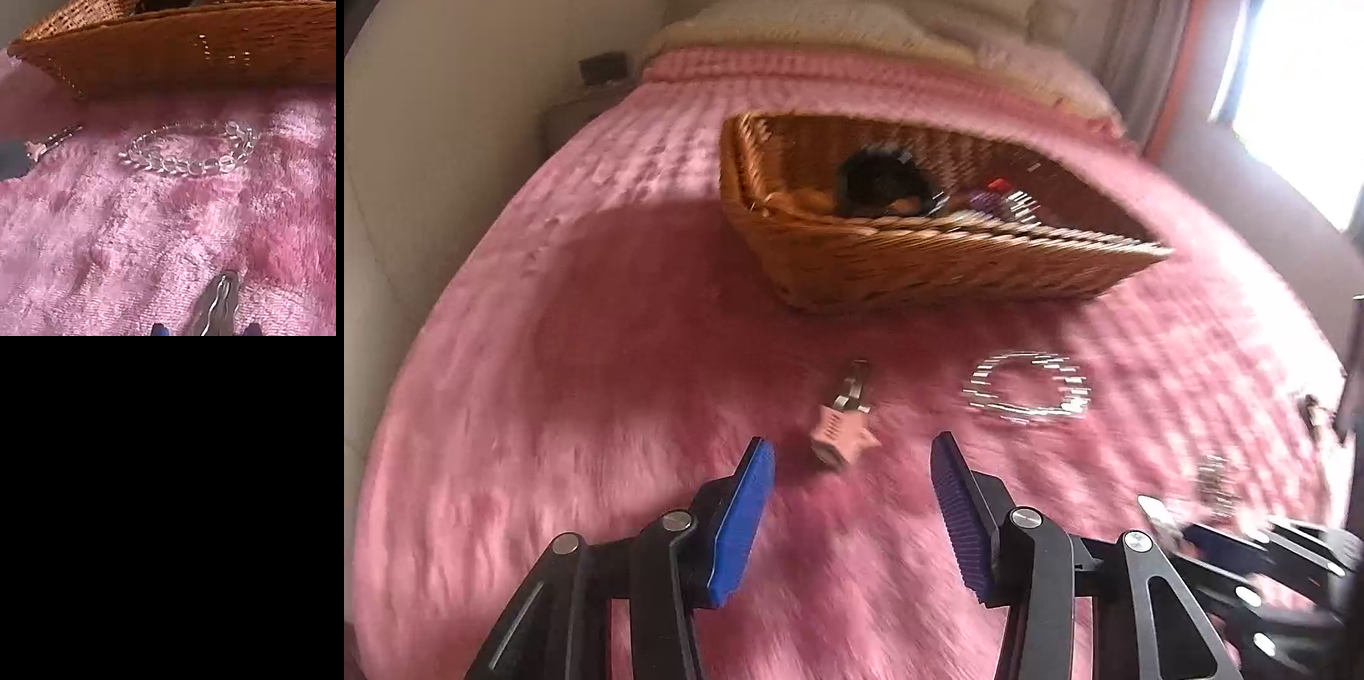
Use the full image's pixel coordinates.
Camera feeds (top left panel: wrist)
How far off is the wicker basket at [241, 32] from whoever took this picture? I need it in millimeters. 195 mm.
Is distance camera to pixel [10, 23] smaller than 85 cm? No.
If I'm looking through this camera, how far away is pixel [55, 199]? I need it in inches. 8 in.
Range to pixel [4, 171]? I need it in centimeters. 18 cm.
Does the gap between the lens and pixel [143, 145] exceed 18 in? No.
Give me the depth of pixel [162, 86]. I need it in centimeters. 25 cm.
